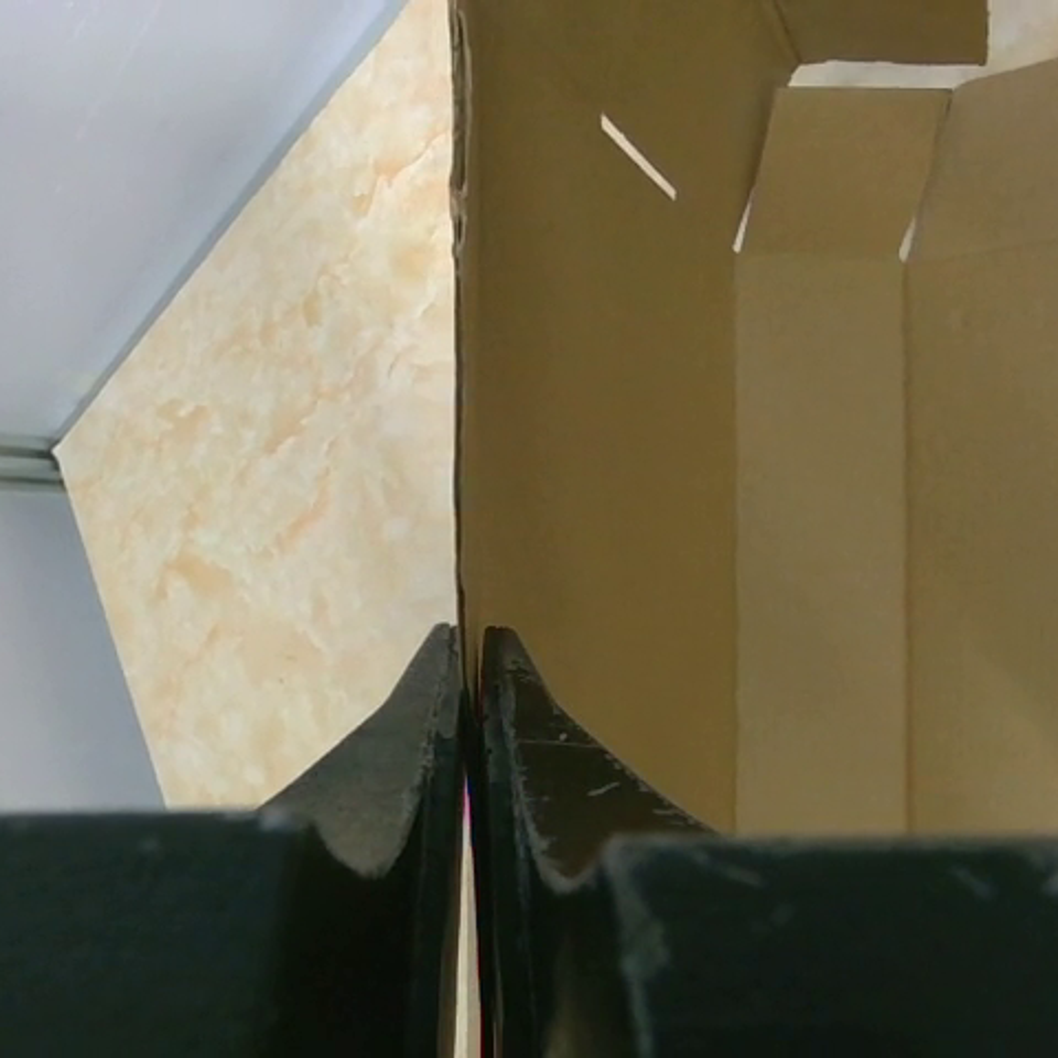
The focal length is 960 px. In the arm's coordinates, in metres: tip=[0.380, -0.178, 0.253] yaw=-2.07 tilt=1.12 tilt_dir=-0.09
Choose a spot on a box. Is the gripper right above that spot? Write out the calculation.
Box: pixel (929, 353)
Where the gripper would land: (899, 641)
Error right in the picture: about 0.014 m
Error up in the picture: about 0.097 m
Picture right, in the arm's axes = (cos(yaw), sin(yaw)) = (cos(-2.07), sin(-2.07)) = (-0.479, -0.878)
Picture up, in the arm's axes = (-sin(yaw), cos(yaw)) = (0.878, -0.479)
Move = error right * picture right + error up * picture up = 0.014 * (-0.479, -0.878) + 0.097 * (0.878, -0.479) = (0.078, -0.059) m
Goal = tip + move = (0.380, -0.178) + (0.078, -0.059) = (0.458, -0.237) m
Distance to move = sqrt(0.078^2 + (-0.059)^2) = 0.098 m
Lined up (within 0.02 m)? 0.098 >= 0.02, so no
